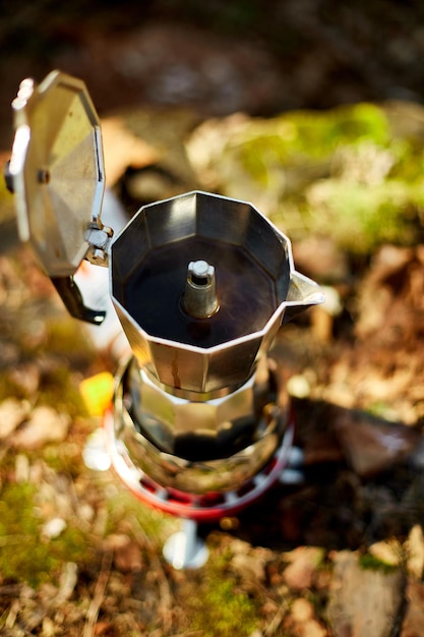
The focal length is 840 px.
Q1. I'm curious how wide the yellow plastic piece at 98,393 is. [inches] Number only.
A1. 0.9

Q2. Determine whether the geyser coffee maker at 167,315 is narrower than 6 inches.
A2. yes

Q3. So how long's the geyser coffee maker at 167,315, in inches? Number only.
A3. 9.3

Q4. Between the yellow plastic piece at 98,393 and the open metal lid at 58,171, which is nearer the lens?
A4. open metal lid

